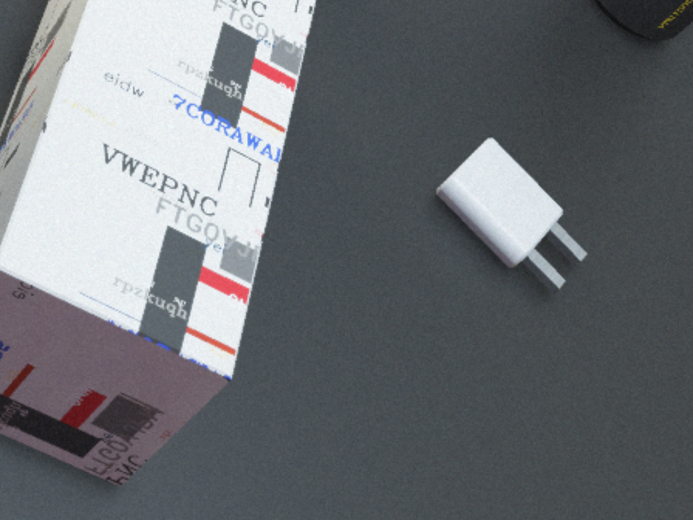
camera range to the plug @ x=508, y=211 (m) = 0.663
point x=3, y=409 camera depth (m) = 0.493
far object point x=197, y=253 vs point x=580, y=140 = point x=580, y=140
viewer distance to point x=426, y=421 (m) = 0.600
